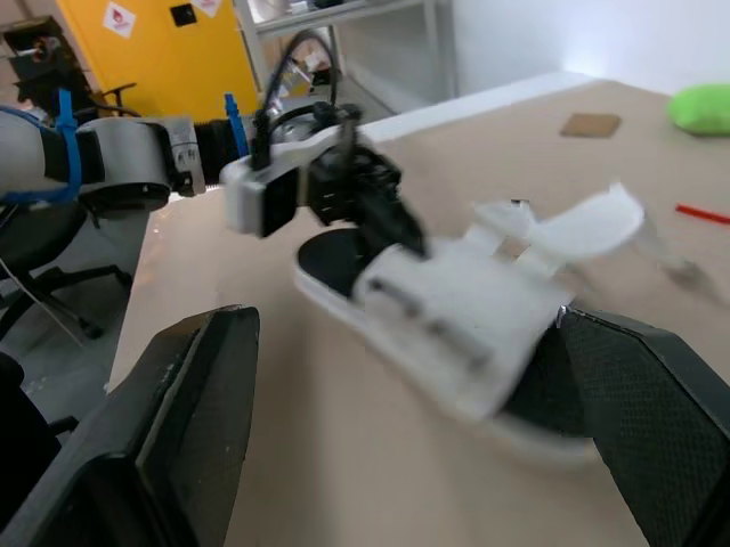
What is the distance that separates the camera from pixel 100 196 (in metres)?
0.349

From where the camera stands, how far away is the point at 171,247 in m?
0.565

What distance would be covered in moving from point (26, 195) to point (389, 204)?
0.846ft

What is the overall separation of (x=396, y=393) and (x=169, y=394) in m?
0.260

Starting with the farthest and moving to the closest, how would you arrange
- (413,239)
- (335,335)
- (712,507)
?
(335,335) > (413,239) > (712,507)

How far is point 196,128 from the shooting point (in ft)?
1.251

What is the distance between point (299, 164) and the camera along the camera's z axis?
302 mm

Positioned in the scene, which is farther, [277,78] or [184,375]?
[277,78]

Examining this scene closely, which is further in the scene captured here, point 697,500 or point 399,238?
point 399,238

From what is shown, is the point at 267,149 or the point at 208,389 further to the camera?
the point at 267,149

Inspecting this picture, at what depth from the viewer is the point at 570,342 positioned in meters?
0.097

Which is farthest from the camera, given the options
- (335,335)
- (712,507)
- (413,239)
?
(335,335)

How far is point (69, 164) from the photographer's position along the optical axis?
1.059 feet

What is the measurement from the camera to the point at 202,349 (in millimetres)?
71

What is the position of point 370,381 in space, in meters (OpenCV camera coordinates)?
(0.003, 0.077, 0.322)

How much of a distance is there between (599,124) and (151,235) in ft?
2.113

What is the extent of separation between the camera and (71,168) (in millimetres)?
322

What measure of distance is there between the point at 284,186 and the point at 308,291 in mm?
94

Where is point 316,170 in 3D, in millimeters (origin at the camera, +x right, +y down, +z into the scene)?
(-33, -71, 305)

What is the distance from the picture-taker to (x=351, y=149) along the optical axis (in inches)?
11.68

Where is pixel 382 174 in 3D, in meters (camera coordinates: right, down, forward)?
(0.012, -0.069, 0.308)

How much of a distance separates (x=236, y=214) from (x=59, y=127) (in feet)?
0.521

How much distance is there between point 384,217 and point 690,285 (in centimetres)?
24.9
